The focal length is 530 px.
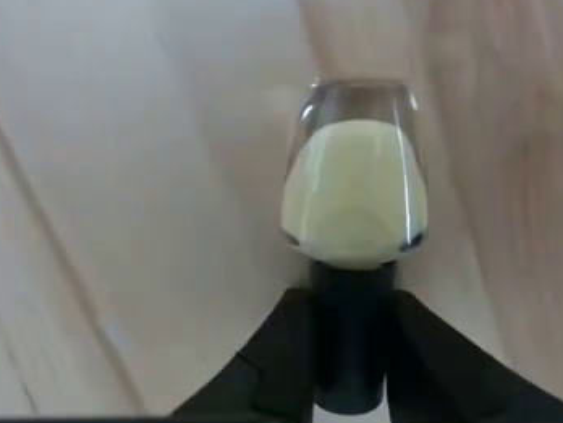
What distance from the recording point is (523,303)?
11.2 cm

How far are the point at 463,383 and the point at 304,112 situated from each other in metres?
0.06

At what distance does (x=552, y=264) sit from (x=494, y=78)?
42mm

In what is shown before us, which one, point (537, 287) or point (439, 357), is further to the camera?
point (537, 287)

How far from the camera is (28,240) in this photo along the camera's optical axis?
0.11 m

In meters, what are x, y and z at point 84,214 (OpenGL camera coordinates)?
(-0.039, -0.001, -0.105)

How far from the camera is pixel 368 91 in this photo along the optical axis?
0.10 metres

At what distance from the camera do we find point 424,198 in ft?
0.29

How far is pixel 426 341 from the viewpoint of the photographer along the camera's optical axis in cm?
7.9

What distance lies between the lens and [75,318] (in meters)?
0.11

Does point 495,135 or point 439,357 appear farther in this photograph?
point 495,135

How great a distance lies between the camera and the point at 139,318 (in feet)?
0.36

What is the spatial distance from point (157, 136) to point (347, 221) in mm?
41

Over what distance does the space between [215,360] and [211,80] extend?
0.06m

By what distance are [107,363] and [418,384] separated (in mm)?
70

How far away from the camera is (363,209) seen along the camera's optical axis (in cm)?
8.5

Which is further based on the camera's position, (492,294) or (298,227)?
(492,294)

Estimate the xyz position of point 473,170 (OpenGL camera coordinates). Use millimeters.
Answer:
(39, 8, -104)

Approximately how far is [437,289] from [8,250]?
89mm

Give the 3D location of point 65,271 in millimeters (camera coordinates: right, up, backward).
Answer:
(-44, -12, -108)

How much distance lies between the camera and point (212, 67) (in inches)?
3.86
